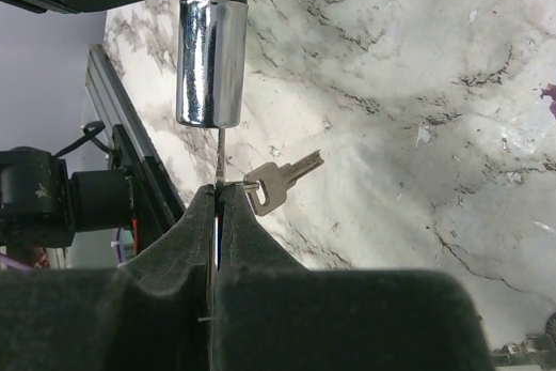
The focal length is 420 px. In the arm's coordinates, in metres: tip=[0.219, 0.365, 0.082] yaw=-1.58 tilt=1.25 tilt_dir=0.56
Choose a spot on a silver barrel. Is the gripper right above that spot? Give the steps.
Silver barrel: at (211, 22)
Going straight down, the gripper lands at: (360, 188)
Gap right in the image ≈ 0.022 m, ignoring height (the point only appears left of the landing spot because of the viewpoint)
Gap up in the image ≈ 0.053 m
Image right, in the arm's axes = (cos(yaw), sin(yaw)) = (cos(-1.58), sin(-1.58)) = (-0.009, -1.000)
Image up, in the arm's axes = (-sin(yaw), cos(yaw)) = (1.000, -0.009)
Move = gap right × image right + gap up × image up = 0.022 × (-0.009, -1.000) + 0.053 × (1.000, -0.009) = (0.053, -0.022) m
Target = tip + move = (0.219, 0.365) + (0.053, -0.022) = (0.272, 0.343) m
Length of the move = √(0.053² + (-0.022)²) = 0.057 m
Lined up (within 0.02 m)? 0.057 ≥ 0.02, so no
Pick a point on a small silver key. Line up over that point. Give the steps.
Small silver key: at (275, 180)
Going straight down, the gripper lands at: (360, 188)
Gap right in the image ≈ 0.004 m
Gap up in the image ≈ 0.005 m
Image right, in the arm's axes = (cos(yaw), sin(yaw)) = (cos(-1.58), sin(-1.58)) = (-0.009, -1.000)
Image up, in the arm's axes = (-sin(yaw), cos(yaw)) = (1.000, -0.009)
Move = gap right × image right + gap up × image up = 0.004 × (-0.009, -1.000) + 0.005 × (1.000, -0.009) = (0.005, -0.004) m
Target = tip + move = (0.219, 0.365) + (0.005, -0.004) = (0.224, 0.361) m
Length of the move = √(0.005² + (-0.004)²) = 0.006 m
Already lined up (within 0.02 m)? 0.006 < 0.02, so yes
